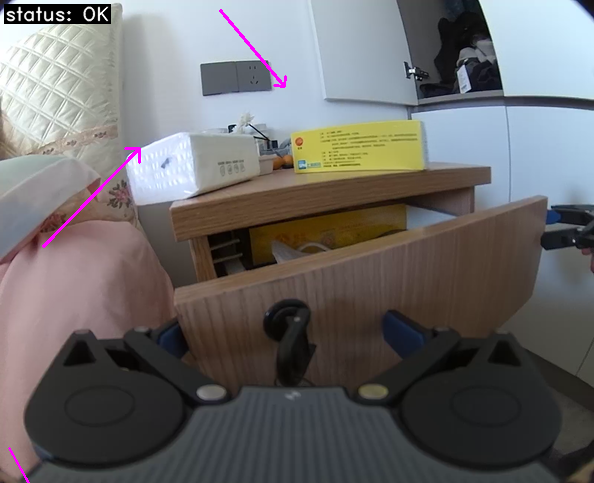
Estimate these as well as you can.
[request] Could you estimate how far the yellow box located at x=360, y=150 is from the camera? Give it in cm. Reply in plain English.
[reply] The camera is separated from the yellow box located at x=360, y=150 by 28.1cm.
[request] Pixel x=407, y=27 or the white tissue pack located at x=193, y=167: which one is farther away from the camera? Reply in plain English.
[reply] Between the white tissue pack located at x=193, y=167 and pixel x=407, y=27, the one that lies farther from the camera is pixel x=407, y=27.
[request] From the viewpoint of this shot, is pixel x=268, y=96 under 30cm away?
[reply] no
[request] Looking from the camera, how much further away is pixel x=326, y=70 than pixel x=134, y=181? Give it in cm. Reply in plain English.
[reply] The additional distance from the camera to pixel x=326, y=70, beyond pixel x=134, y=181, is 39.0cm.
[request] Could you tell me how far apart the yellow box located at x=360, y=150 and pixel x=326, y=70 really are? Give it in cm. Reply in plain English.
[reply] Taking depth into account, the yellow box located at x=360, y=150 and pixel x=326, y=70 are 50.3cm apart.
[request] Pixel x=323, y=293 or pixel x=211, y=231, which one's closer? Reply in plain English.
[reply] Comparing how far pixel x=211, y=231 and pixel x=323, y=293 are from the camera, the nearer is pixel x=323, y=293.
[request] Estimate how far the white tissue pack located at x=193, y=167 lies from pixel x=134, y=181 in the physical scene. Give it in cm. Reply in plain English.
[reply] A straight line from pixel x=134, y=181 to the white tissue pack located at x=193, y=167 would be 7.7cm long.
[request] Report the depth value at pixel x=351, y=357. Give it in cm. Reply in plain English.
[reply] Along the camera's viewing axis, pixel x=351, y=357 is 14.2cm out.
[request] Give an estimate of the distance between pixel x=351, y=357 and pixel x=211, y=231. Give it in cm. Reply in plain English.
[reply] Taking depth into account, pixel x=351, y=357 and pixel x=211, y=231 are 12.9cm apart.
